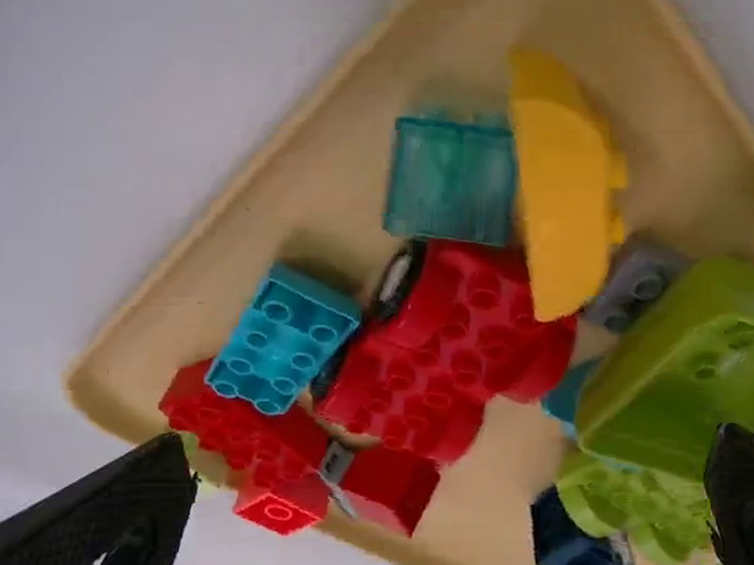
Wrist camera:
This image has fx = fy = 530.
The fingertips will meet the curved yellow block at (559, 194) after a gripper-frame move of 2.6 centimeters to the right, 3.3 centimeters up and 5.0 centimeters forward.
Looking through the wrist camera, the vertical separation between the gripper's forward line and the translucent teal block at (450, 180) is 3.2 centimeters up.
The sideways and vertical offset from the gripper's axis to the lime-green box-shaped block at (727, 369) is 9.0 centimeters to the right and 3.2 centimeters down.
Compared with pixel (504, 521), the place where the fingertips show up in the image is higher.
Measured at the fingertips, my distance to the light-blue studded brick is 10.1 centimeters.
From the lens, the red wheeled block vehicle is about 16.7 centimeters away.
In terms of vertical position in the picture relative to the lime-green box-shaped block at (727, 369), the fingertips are further down.
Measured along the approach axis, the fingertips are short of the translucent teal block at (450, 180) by 6.3 centimeters.
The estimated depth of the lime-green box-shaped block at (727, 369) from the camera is 16.9 centimeters.
